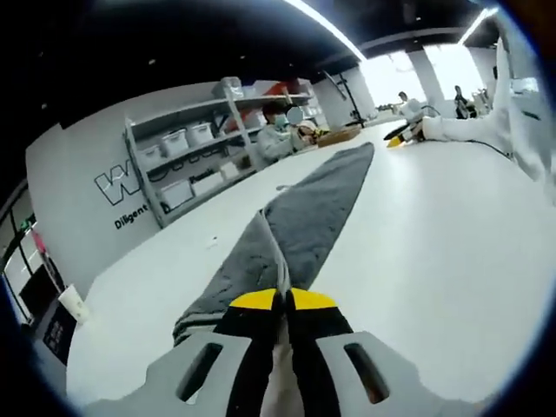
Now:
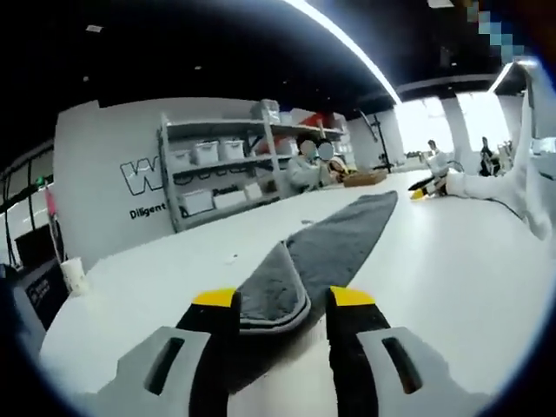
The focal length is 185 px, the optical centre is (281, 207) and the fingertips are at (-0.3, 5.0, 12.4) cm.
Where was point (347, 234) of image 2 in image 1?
[324, 193]
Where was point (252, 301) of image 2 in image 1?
[235, 285]
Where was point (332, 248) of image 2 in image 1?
[311, 210]
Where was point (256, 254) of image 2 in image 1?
[235, 231]
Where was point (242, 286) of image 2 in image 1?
[223, 267]
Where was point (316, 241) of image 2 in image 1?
[293, 205]
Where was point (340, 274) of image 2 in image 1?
[322, 237]
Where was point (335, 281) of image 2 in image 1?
[317, 244]
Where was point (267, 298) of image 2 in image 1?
[249, 279]
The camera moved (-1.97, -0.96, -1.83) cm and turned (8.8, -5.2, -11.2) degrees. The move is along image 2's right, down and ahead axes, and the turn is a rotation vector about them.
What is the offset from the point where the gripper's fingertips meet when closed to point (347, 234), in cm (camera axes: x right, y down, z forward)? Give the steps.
Same point in image 1: (324, 193)
Lens distortion: small
Corrected for the turn = (324, 193) rotated by (-8.8, 5.2, 11.2) degrees = (341, 232)
Shift in x = 341 - 347 = -6 px, too small to triangulate
Depth by eye: about 34.5 cm
Right of the camera: about 12.9 cm
Down from the camera: about 5.4 cm
Offset = (right, down, depth) - fingertips = (12.9, 5.4, 34.5) - (-0.3, 5.0, 12.4) = (13.2, 0.4, 22.1) cm
Would the fingertips close on that exact spot? no
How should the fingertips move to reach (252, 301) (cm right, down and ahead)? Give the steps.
Same point in image 1: (235, 285)
Lens distortion: too large to triangulate
Depth by eye: about 18.0 cm
Right of the camera: about -3.2 cm
Down from the camera: about 10.2 cm
Offset = (right, down, depth) - fingertips = (-3.2, 10.2, 18.0) - (-0.3, 5.0, 12.4) = (-2.9, 5.2, 5.6) cm
Would the fingertips close on that exact spot? no
